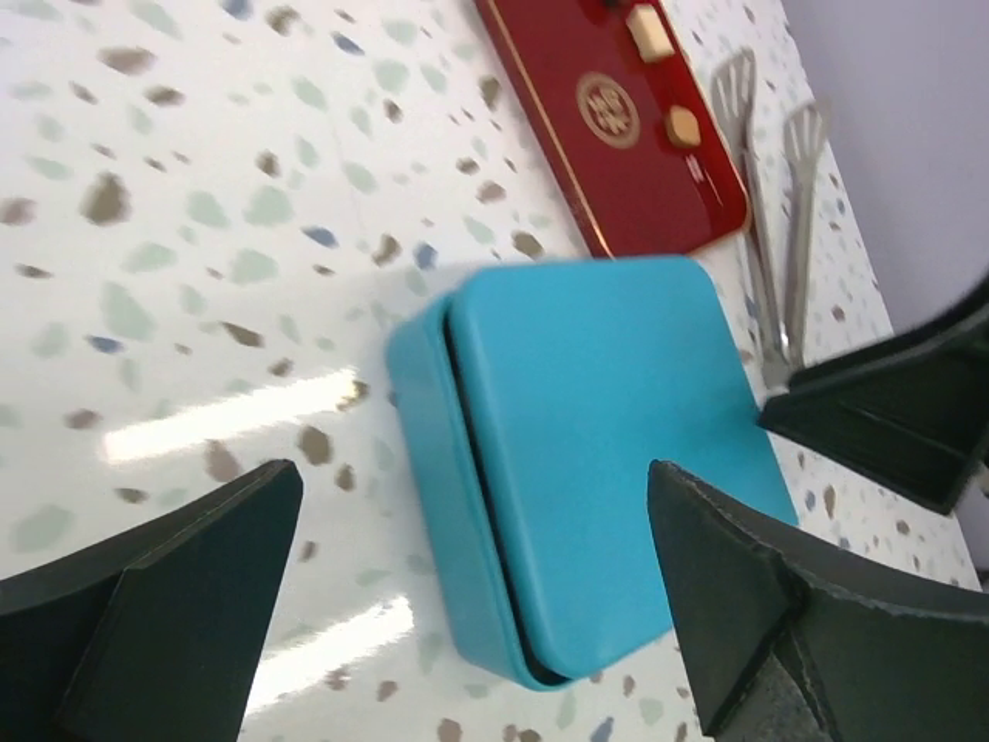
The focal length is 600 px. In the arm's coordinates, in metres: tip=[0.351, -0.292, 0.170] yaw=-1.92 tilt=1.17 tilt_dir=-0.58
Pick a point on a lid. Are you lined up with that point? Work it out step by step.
Lid: pixel (603, 367)
Where the gripper would land if it went straight down: (321, 506)
Gap right in the image ≈ 0.113 m
Gap up in the image ≈ 0.066 m
Image right, in the arm's axes = (cos(yaw), sin(yaw)) = (cos(-1.92), sin(-1.92)) = (-0.342, -0.940)
Image up, in the arm's axes = (-sin(yaw), cos(yaw)) = (0.940, -0.342)
Move = gap right × image right + gap up × image up = 0.113 × (-0.342, -0.940) + 0.066 × (0.940, -0.342) = (0.023, -0.129) m
Goal = tip + move = (0.351, -0.292) + (0.023, -0.129) = (0.374, -0.421) m
Distance to move = √(0.023² + (-0.129)²) = 0.131 m
Lined up (within 0.02 m)? 0.131 ≥ 0.02, so no
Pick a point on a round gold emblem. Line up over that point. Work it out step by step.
Round gold emblem: pixel (606, 107)
Where the gripper would land if it went straight down: (321, 506)
Gap right in the image ≈ 0.177 m
Gap up in the image ≈ 0.284 m
Image right, in the arm's axes = (cos(yaw), sin(yaw)) = (cos(-1.92), sin(-1.92)) = (-0.342, -0.940)
Image up, in the arm's axes = (-sin(yaw), cos(yaw)) = (0.940, -0.342)
Move = gap right × image right + gap up × image up = 0.177 × (-0.342, -0.940) + 0.284 × (0.940, -0.342) = (0.206, -0.264) m
Goal = tip + move = (0.351, -0.292) + (0.206, -0.264) = (0.557, -0.556) m
Distance to move = √(0.206² + (-0.264)²) = 0.335 m
Lined up before the move (within 0.02 m)? 0.335 ≥ 0.02, so no
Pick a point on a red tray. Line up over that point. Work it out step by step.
Red tray: pixel (643, 197)
Where the gripper would land if it went straight down: (321, 506)
Gap right in the image ≈ 0.209 m
Gap up in the image ≈ 0.222 m
Image right, in the arm's axes = (cos(yaw), sin(yaw)) = (cos(-1.92), sin(-1.92)) = (-0.342, -0.940)
Image up, in the arm's axes = (-sin(yaw), cos(yaw)) = (0.940, -0.342)
Move = gap right × image right + gap up × image up = 0.209 × (-0.342, -0.940) + 0.222 × (0.940, -0.342) = (0.137, -0.272) m
Goal = tip + move = (0.351, -0.292) + (0.137, -0.272) = (0.488, -0.564) m
Distance to move = √(0.137² + (-0.272)²) = 0.305 m
Lined up before the move (within 0.02 m)? 0.305 ≥ 0.02, so no
